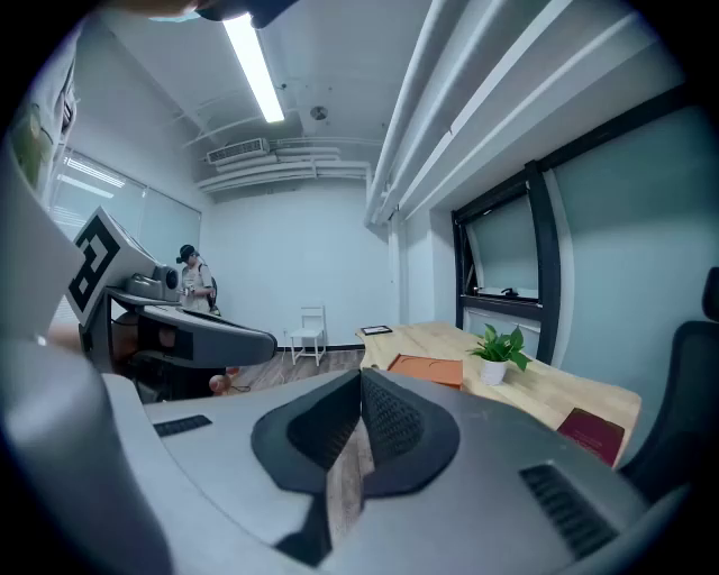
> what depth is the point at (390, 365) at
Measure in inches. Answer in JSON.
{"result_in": 22.1}
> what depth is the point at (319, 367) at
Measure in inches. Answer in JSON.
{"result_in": 83.6}
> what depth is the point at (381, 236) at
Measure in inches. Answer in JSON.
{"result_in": 102.6}
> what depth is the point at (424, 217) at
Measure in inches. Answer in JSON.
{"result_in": 65.6}
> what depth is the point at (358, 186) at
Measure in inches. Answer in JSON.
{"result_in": 100.6}
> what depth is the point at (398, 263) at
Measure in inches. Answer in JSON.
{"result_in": 85.7}
